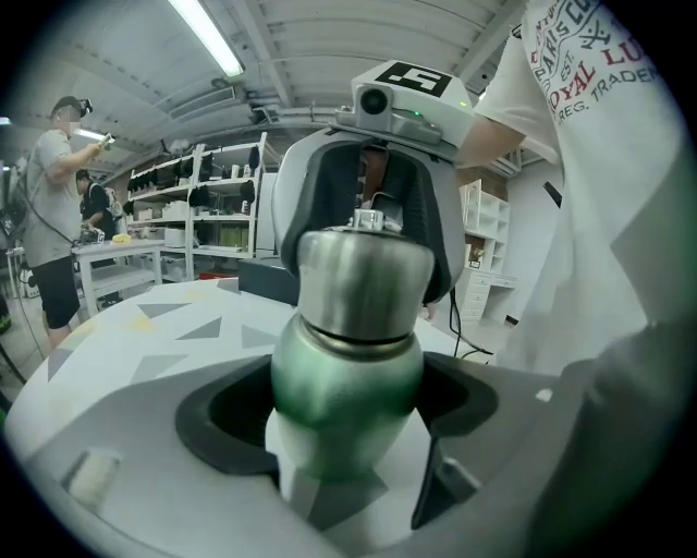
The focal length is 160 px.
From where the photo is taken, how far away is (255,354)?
16.3cm

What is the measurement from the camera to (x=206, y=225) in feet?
6.678

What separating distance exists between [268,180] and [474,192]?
2.747m

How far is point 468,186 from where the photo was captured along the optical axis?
6.053ft

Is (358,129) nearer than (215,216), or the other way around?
(358,129)

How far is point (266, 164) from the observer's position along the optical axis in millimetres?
1910

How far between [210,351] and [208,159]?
2448 millimetres

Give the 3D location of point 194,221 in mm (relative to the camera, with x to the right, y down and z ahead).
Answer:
(-2006, -723, 1698)

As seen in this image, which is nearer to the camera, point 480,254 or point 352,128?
point 352,128

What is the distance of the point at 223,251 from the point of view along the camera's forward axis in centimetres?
170.2

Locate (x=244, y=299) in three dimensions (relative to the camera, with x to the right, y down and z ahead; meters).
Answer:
(-0.196, 0.048, 0.295)

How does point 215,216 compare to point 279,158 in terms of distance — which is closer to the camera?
point 215,216

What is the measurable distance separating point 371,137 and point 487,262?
2.757 m

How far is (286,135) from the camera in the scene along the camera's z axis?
1974mm

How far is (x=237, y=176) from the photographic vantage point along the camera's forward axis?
1.580 metres

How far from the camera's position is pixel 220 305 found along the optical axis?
0.827 feet

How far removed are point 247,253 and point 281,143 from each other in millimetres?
1795
